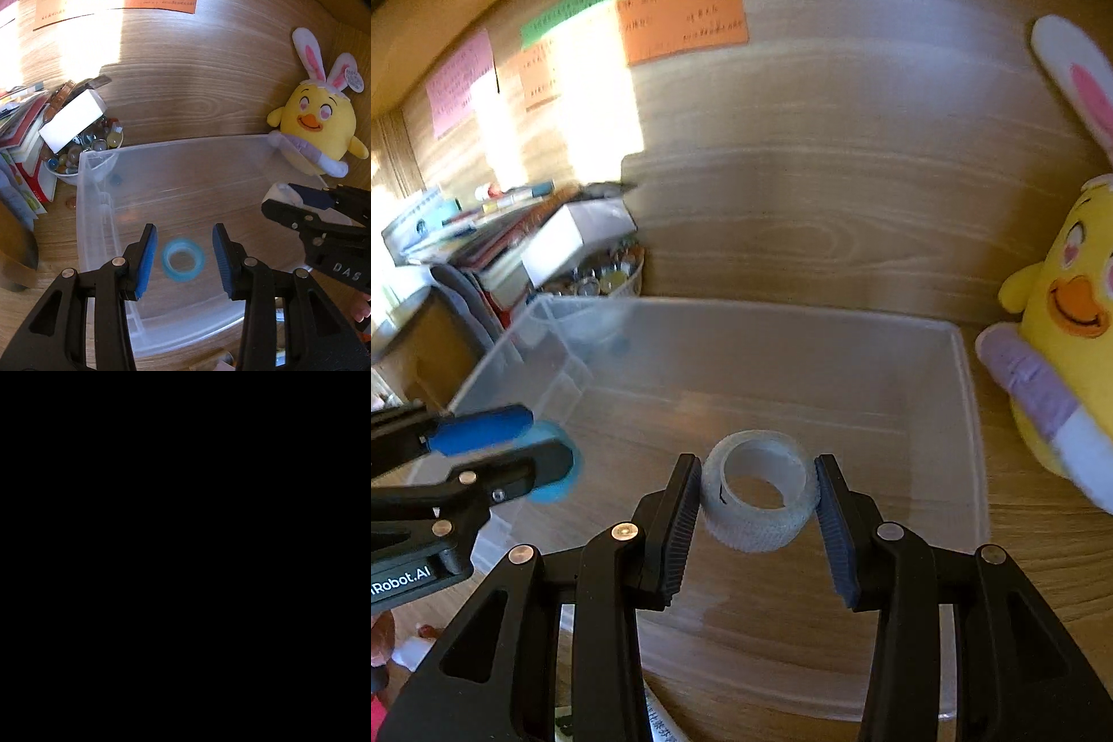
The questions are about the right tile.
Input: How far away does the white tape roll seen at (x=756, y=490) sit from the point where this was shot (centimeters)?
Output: Estimated at 17.5 centimeters.
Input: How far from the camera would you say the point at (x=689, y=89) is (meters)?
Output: Around 0.182 meters.
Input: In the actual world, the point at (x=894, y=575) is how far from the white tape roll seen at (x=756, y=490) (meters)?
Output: Approximately 0.118 meters.
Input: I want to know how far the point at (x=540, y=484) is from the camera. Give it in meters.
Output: Roughly 0.119 meters.
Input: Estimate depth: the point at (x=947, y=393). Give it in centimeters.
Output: Around 14.0 centimeters.
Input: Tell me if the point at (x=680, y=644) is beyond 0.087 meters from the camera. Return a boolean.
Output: true
